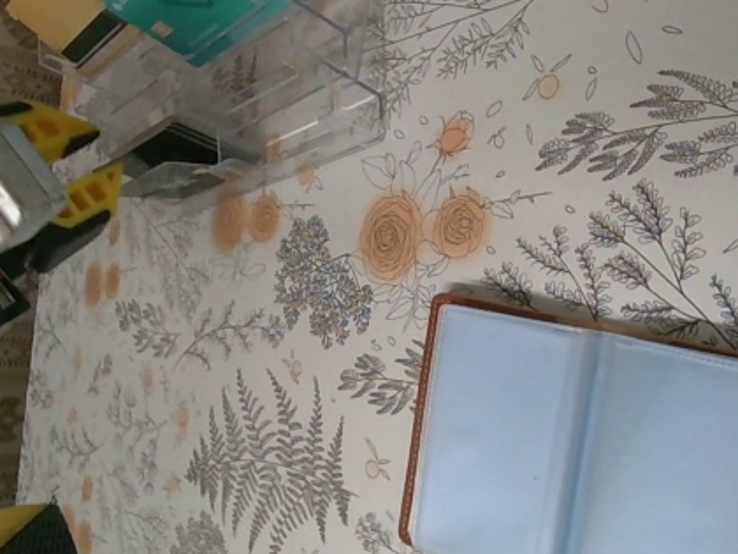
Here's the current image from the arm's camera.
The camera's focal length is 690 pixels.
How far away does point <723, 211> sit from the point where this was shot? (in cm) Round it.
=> 20 centimeters
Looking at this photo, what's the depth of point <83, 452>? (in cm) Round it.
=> 56 centimeters
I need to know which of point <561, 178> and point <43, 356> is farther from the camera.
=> Point <43, 356>
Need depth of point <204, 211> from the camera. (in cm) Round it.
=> 45 centimeters
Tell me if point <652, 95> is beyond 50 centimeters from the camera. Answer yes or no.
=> No
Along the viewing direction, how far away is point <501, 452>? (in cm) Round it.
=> 24 centimeters
